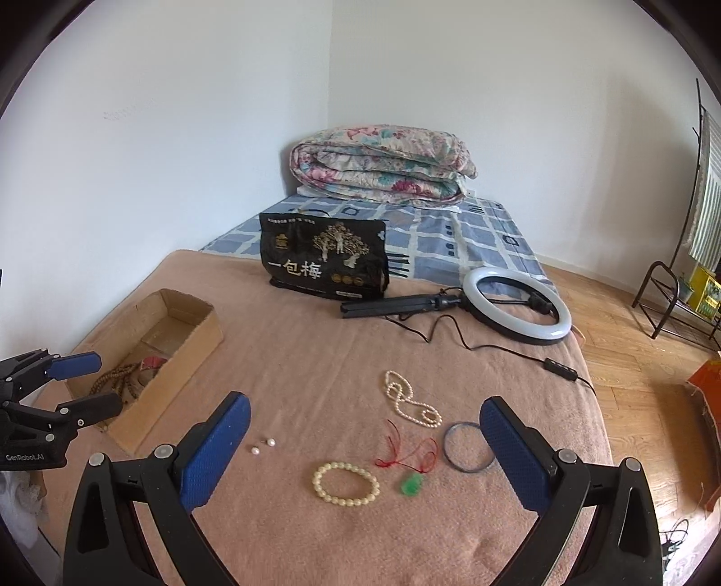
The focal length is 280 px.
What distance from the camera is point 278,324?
44.5 cm

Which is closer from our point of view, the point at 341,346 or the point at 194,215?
the point at 341,346

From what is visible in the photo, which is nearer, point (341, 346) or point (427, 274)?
point (341, 346)

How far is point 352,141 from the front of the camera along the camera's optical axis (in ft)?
2.977

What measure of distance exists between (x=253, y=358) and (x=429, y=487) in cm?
29.1

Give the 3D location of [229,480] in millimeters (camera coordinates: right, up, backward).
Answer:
(-144, -181, -235)

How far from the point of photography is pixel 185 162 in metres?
0.563

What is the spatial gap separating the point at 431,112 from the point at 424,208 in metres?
0.646

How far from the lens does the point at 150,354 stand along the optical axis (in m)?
0.356

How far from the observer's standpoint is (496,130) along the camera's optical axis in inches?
43.06

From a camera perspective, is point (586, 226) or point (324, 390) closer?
point (324, 390)

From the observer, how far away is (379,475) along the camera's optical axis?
0.257 metres

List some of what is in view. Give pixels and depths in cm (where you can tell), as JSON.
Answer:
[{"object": "dark bangle", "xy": [468, 446]}, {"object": "cardboard box", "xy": [198, 328], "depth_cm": 33.5}, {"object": "cream bead bracelet", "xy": [345, 483]}, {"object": "ring light", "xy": [517, 307]}, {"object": "pearl necklace", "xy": [408, 400]}, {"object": "folded floral quilt", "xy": [383, 164], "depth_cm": 96.6}]

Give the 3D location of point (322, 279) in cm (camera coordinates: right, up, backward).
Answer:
(-7.0, 5.8, -47.7)

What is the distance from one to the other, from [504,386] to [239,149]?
986 mm

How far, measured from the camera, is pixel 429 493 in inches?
9.39

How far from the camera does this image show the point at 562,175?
3.617 ft

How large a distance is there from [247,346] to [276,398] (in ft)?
0.367
